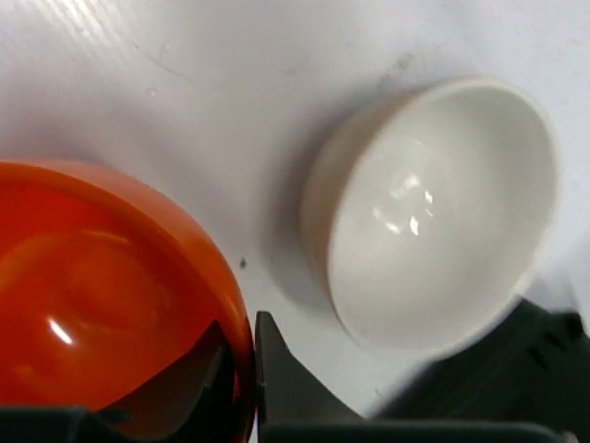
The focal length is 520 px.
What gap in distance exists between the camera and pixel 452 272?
25.1 centimetres

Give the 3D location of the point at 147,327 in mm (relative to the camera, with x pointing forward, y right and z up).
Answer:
(169, -50, -36)

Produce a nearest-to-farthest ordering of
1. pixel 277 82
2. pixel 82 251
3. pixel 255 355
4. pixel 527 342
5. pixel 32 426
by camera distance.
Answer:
pixel 32 426, pixel 255 355, pixel 82 251, pixel 277 82, pixel 527 342

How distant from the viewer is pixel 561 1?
27.0cm

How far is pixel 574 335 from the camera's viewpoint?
0.937ft

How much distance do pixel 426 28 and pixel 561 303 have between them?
0.222 m

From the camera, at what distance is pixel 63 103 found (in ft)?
0.590

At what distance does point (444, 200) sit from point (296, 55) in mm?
104

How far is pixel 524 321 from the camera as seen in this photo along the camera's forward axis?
300mm

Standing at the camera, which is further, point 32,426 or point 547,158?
point 547,158

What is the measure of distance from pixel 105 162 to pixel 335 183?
0.284 ft

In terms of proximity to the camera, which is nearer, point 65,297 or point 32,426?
point 32,426

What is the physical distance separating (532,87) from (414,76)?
3.09 inches

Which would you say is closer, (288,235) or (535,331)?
(288,235)

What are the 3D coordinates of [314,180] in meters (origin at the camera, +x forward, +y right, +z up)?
(0.216, 0.008, 0.017)

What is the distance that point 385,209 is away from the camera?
0.840 feet

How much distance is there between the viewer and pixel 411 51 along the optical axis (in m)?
0.240

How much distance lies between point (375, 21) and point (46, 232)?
158 millimetres

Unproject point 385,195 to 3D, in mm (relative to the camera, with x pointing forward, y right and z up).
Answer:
(253, 43, 12)

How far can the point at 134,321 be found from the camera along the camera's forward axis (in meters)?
0.169

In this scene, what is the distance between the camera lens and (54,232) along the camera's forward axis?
0.157m

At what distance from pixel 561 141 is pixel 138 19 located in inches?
9.48

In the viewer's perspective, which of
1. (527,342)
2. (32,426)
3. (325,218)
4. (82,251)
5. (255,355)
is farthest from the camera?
(527,342)
